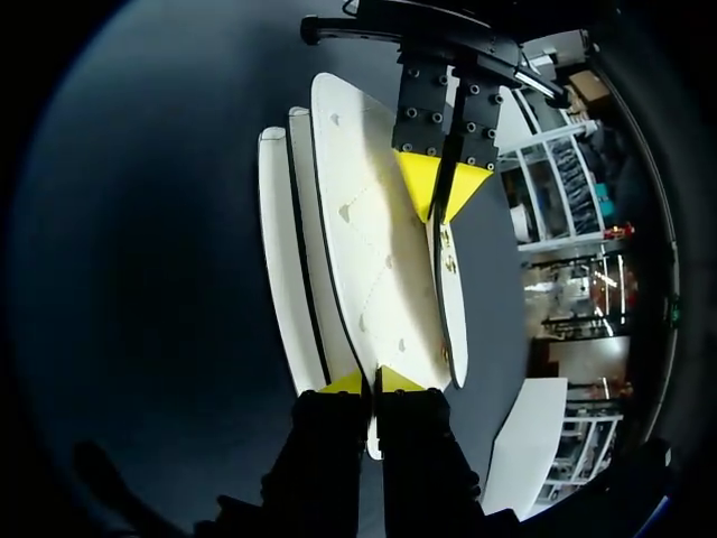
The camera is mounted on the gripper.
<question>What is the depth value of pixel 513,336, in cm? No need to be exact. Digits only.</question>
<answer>47</answer>
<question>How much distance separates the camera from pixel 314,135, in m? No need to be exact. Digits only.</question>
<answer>0.09</answer>
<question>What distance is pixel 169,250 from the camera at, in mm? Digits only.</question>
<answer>87</answer>
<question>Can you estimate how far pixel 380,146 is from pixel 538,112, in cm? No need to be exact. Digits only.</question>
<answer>337</answer>
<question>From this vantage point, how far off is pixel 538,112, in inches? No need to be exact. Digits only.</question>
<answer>73</answer>
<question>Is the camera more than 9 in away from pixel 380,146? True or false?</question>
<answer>False</answer>
